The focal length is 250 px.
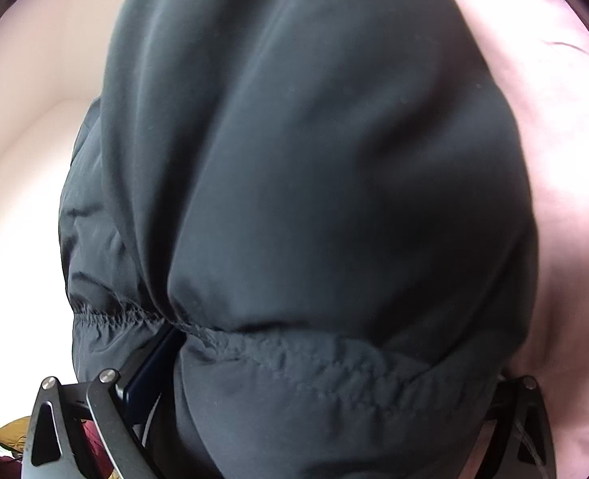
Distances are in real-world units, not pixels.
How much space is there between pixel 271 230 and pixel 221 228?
0.060 feet

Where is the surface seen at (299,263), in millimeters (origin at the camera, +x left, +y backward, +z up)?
(-1, -69, -7)

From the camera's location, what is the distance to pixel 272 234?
70 millimetres

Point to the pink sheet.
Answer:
(567, 180)

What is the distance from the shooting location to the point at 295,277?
70 mm

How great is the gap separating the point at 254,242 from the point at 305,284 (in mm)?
19

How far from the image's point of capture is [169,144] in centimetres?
7.7

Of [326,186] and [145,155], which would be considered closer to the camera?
[326,186]

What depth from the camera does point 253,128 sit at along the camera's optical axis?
63 millimetres

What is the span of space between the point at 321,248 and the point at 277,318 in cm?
2.8

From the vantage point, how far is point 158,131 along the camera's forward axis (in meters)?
0.076

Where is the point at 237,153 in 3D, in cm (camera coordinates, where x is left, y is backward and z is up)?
(1.6, -6.7, 2.5)

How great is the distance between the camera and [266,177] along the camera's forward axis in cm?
6.6

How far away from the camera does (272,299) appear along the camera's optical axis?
0.245 feet

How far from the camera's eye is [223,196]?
0.073 m
